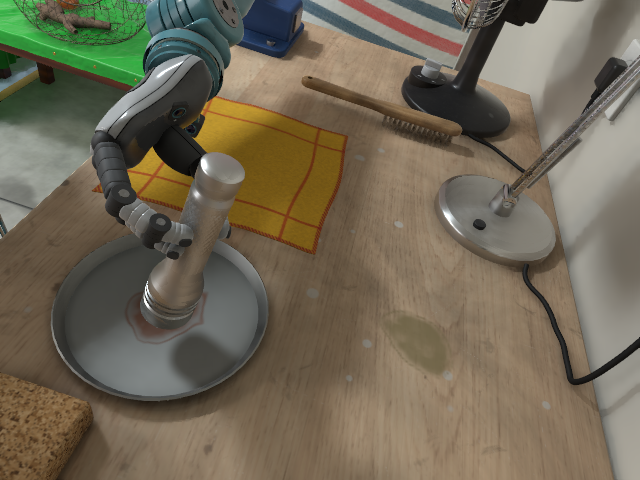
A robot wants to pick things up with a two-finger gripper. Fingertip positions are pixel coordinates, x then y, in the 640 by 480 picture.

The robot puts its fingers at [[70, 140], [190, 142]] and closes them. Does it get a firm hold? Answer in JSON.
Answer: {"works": true}

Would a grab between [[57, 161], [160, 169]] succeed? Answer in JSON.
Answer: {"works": true}

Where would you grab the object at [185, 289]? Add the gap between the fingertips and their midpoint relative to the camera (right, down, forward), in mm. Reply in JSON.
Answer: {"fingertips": [[122, 79], [208, 124]], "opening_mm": 85, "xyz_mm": [-122, -109, 364]}

